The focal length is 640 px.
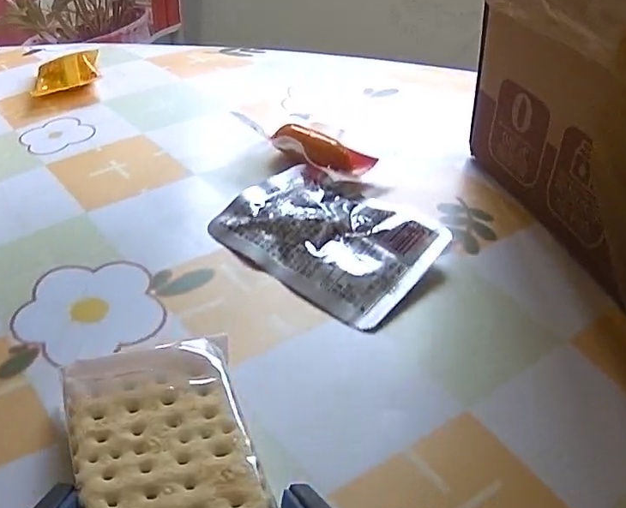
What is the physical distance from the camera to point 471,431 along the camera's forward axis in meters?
0.195

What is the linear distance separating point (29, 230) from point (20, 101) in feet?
0.487

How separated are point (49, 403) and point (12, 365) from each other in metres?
0.024

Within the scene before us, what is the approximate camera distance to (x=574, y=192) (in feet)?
0.815

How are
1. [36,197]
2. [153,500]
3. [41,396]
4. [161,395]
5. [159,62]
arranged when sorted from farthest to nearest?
[159,62]
[36,197]
[41,396]
[161,395]
[153,500]

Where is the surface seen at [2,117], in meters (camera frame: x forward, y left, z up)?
(0.347, 0.181, 0.087)

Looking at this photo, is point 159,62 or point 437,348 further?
point 159,62

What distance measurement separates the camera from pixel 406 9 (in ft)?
4.982

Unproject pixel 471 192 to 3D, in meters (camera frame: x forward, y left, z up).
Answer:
(0.300, -0.076, 0.030)

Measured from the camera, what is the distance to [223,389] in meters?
0.151

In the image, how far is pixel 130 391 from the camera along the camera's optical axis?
14.8cm

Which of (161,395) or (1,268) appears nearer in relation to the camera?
(161,395)

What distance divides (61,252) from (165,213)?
0.048m

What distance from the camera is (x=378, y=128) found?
34.6 cm

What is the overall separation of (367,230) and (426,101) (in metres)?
0.160

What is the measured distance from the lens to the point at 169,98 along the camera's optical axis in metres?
0.365

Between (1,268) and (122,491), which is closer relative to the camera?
(122,491)

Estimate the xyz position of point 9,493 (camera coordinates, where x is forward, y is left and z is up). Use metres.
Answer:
(0.160, 0.086, -0.068)

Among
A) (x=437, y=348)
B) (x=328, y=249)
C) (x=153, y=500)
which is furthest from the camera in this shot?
(x=328, y=249)

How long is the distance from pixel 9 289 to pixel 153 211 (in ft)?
0.238

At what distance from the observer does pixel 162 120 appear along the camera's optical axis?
1.123 feet

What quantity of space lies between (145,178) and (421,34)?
1412mm

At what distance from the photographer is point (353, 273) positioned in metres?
0.239
